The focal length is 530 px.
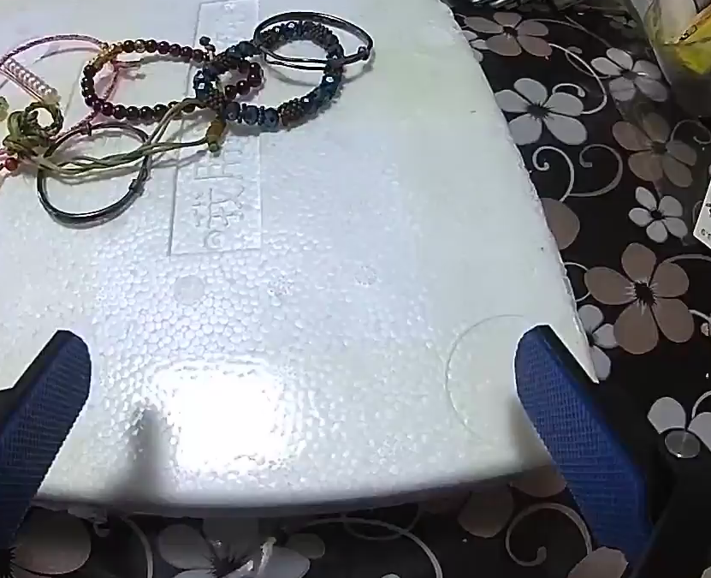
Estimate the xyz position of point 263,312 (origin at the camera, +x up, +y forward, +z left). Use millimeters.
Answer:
(-7, 150, 26)

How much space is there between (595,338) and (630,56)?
0.858ft

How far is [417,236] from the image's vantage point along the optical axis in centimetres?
16.4

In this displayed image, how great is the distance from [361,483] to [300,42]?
17.6cm

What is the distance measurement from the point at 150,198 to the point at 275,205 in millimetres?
43

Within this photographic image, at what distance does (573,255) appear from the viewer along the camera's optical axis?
0.274m

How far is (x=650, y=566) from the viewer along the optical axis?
0.171 ft

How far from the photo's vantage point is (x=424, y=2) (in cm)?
22.8

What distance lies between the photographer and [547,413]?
0.105 metres

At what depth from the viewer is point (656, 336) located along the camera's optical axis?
0.821ft

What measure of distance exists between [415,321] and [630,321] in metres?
0.166

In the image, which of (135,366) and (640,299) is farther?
(640,299)

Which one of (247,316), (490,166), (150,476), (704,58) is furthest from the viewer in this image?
(704,58)

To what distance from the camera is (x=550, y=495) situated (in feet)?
0.712

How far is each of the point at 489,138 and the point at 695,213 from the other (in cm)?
20.0

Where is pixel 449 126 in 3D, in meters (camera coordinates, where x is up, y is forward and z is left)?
(0.059, 0.187, -0.036)

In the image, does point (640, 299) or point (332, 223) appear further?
point (640, 299)

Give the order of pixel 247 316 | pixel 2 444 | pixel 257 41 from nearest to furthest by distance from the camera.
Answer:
pixel 2 444
pixel 247 316
pixel 257 41

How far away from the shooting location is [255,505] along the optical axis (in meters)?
0.129

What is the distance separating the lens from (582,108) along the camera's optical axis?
0.330m

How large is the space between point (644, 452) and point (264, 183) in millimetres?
140

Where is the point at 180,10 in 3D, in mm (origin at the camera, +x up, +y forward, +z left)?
(134, 221, 84)

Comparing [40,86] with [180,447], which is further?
[40,86]
